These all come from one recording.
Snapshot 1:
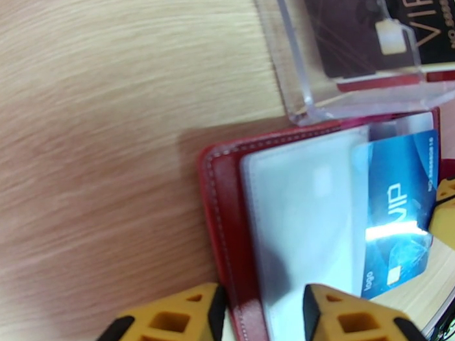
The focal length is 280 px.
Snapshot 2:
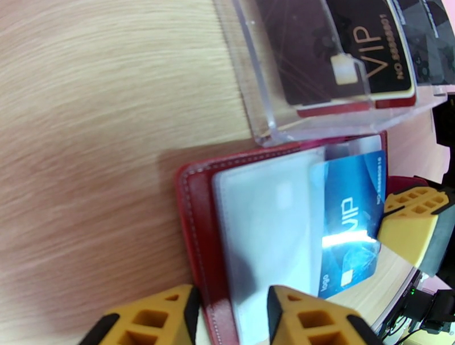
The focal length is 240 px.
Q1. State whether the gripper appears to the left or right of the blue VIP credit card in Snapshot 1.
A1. left

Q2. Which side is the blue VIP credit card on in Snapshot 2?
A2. right

